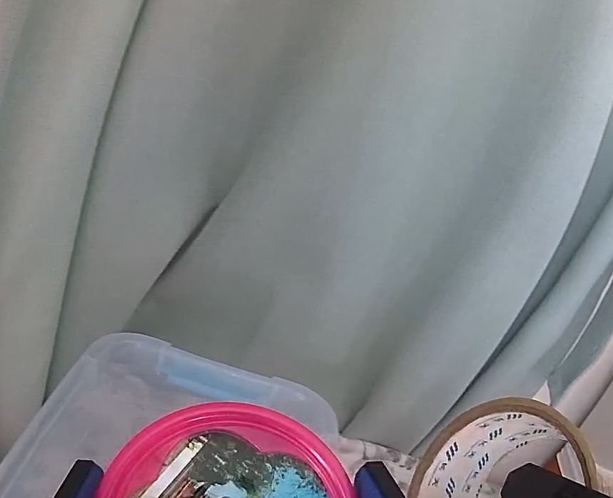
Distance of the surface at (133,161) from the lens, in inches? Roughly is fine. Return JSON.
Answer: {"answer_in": 14}
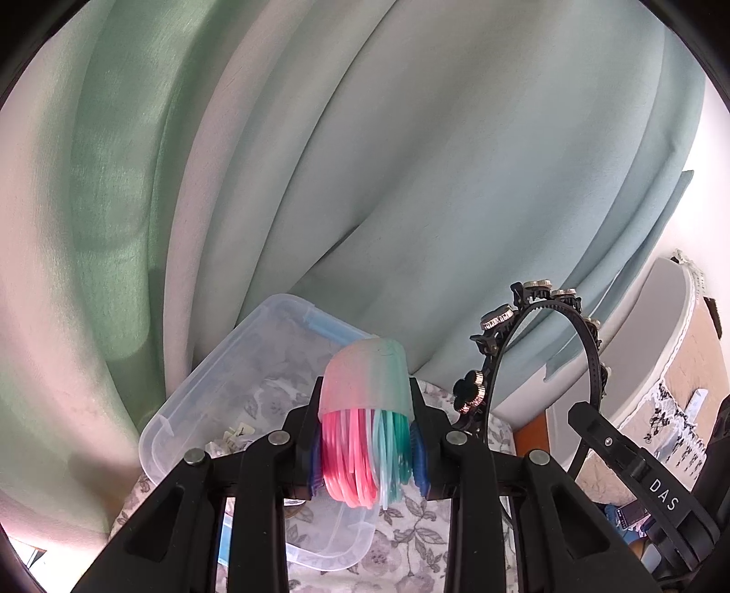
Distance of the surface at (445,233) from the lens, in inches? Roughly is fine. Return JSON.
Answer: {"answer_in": 15}
